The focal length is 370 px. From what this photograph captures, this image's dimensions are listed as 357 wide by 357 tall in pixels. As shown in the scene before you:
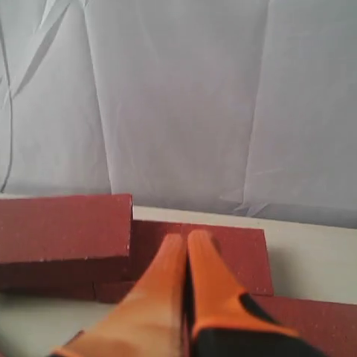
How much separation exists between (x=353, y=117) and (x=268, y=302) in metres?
0.287

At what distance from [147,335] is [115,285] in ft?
1.428

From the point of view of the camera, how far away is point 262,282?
0.483 metres

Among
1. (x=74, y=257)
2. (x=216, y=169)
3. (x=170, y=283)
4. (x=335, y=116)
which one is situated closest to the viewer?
(x=170, y=283)

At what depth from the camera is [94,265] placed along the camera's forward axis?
45.8cm

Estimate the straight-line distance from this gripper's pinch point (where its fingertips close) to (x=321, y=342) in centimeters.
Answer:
38.1

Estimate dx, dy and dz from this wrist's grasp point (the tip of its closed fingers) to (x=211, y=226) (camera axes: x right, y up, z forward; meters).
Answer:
(0.047, -0.047, 0.442)

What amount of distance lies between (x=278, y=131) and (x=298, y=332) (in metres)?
0.279

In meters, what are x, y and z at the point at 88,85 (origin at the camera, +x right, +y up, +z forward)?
(-0.136, 0.141, 0.553)

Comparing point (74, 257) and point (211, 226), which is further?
point (211, 226)

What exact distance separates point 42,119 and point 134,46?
205 millimetres

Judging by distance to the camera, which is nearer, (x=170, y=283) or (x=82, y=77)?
(x=170, y=283)

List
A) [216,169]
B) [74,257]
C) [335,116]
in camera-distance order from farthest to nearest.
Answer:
[216,169], [335,116], [74,257]

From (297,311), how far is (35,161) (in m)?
0.486

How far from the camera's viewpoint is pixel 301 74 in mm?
497

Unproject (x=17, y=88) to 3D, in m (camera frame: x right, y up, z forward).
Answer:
(-0.248, 0.140, 0.573)

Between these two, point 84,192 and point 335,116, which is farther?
point 84,192

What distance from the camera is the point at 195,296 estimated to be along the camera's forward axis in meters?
0.088

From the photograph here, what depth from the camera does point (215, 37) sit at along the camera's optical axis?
0.483 m

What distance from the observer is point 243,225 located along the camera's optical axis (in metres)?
0.635

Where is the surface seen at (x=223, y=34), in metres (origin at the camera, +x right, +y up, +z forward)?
(0.061, 0.192, 0.479)

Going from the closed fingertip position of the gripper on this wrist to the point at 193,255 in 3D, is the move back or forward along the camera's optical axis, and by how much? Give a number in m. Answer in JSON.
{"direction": "back", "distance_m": 0.022}

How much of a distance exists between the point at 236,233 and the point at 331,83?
0.253 metres

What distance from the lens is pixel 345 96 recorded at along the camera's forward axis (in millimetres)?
508

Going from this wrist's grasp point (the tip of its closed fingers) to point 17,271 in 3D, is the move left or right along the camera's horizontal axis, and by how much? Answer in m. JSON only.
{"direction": "left", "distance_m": 0.196}

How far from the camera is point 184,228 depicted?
1.833 ft

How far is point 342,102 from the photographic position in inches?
20.24
